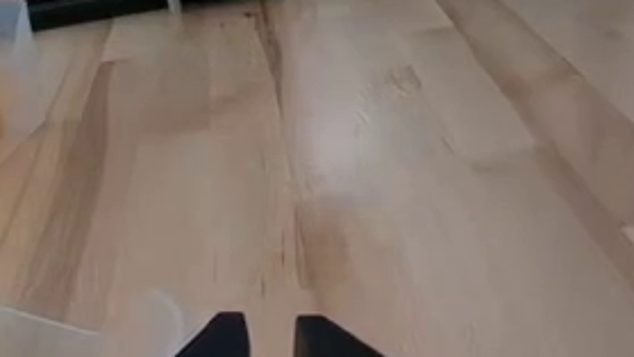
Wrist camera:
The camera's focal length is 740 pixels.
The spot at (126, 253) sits 0.363 meters from the camera.
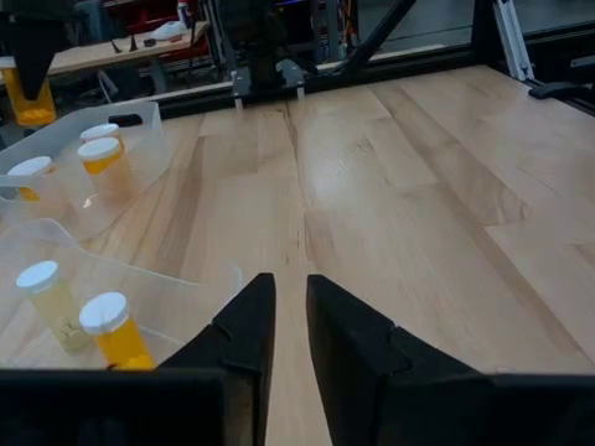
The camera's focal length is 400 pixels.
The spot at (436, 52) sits 0.728 meters from the camera.
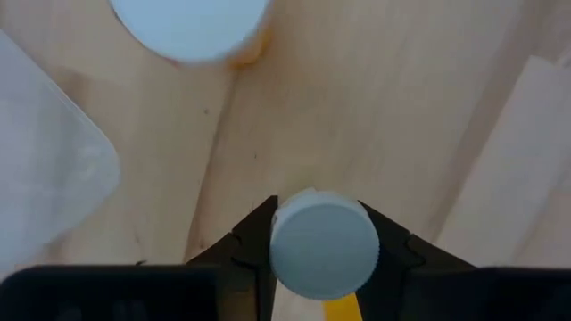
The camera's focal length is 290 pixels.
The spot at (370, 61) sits 0.148 meters from the camera.
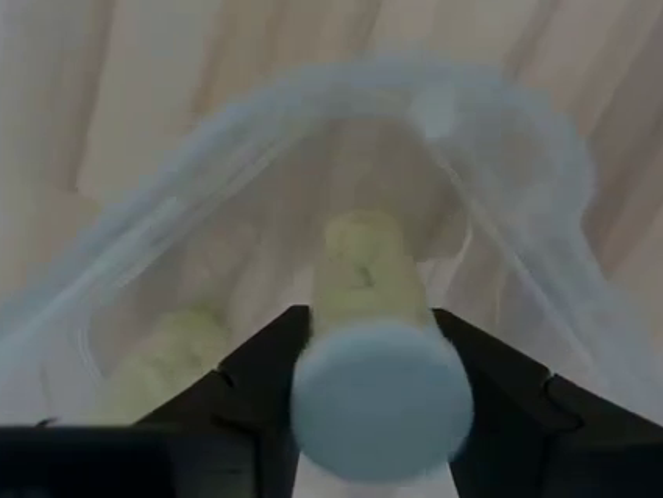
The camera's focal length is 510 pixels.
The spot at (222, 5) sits 0.112 meters from the camera.
